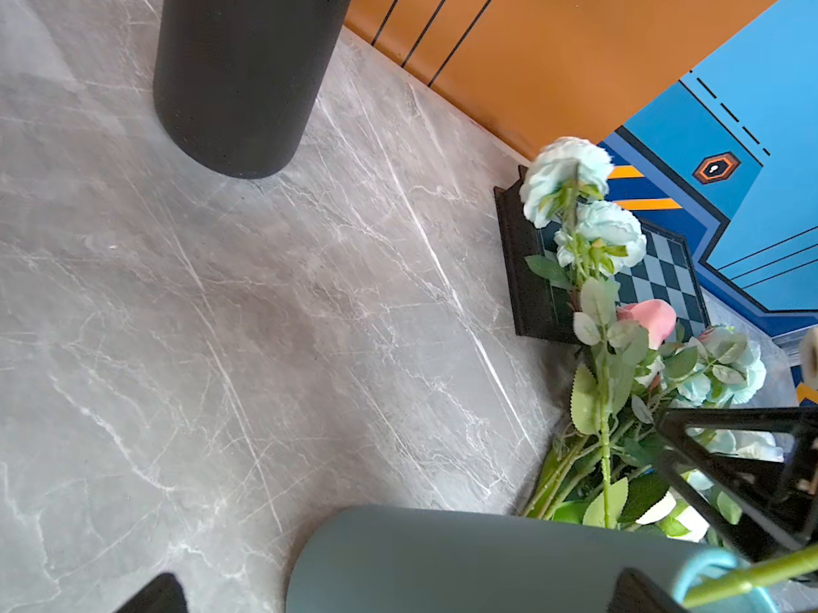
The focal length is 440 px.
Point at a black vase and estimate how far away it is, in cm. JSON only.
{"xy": [251, 14], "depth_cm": 22.0}
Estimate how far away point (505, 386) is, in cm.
39.8
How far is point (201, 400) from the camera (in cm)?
26.5
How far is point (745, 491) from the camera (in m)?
0.222
